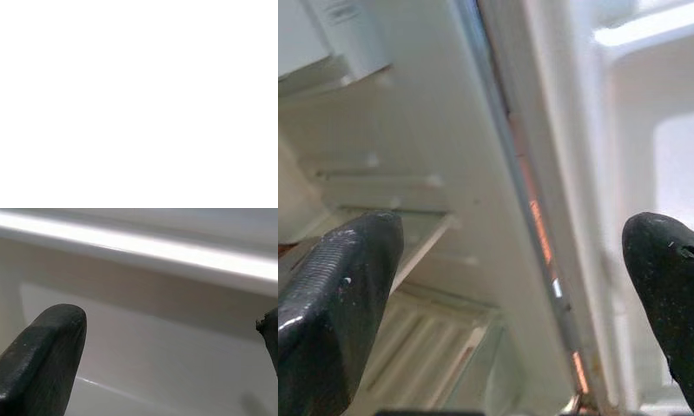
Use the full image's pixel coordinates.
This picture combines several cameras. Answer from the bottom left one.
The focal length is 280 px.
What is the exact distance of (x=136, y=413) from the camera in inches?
10.28

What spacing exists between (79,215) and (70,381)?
0.351 feet

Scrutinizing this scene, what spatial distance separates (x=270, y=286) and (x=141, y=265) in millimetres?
60

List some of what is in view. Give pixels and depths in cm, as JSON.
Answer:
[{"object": "rail", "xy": [154, 250], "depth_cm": 13.2}]

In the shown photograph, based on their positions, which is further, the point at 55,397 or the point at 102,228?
the point at 102,228

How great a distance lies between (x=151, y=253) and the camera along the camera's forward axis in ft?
0.429

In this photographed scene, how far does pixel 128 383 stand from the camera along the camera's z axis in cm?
25.9

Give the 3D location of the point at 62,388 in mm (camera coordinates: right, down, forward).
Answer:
(-22, 22, 80)

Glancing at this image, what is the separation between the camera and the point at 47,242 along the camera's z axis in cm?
15.2

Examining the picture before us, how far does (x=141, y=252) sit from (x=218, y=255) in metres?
0.037

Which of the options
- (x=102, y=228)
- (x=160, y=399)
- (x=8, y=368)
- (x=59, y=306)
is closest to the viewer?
(x=8, y=368)

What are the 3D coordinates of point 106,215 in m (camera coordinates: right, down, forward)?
(-0.020, -0.060, 0.171)

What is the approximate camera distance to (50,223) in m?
0.155

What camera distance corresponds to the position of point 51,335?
0.241ft

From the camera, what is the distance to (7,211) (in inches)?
6.65

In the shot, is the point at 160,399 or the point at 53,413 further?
the point at 160,399

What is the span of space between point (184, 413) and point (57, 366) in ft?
0.640

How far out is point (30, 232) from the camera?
15.4 centimetres
